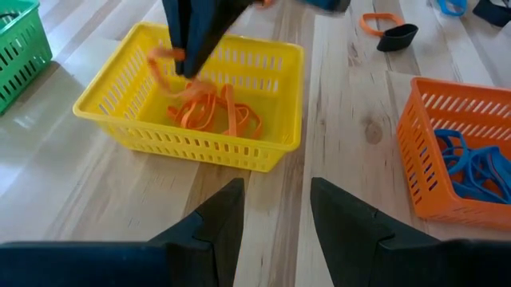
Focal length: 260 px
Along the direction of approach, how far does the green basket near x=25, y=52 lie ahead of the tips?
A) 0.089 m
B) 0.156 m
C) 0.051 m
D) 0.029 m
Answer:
B
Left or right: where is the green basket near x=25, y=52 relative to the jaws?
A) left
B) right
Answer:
A
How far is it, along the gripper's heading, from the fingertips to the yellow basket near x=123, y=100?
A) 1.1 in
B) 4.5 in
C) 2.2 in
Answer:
B
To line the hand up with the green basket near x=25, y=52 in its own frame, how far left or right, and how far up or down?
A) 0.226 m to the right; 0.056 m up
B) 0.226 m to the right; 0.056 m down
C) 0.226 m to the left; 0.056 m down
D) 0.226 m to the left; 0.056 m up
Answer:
D
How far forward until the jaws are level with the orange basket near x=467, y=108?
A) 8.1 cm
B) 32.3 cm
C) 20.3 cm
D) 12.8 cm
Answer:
D
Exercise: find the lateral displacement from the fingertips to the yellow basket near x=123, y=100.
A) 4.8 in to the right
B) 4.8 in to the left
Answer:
B
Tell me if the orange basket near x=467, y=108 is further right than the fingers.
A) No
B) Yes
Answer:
B
